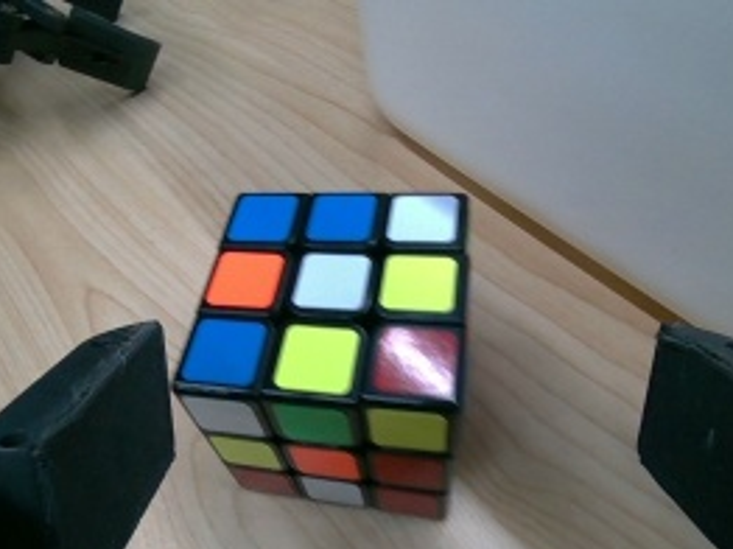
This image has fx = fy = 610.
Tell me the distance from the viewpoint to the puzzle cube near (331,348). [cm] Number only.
11.9
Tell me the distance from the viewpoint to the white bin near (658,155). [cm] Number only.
13.6
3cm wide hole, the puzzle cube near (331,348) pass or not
No.
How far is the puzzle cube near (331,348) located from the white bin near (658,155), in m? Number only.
0.086
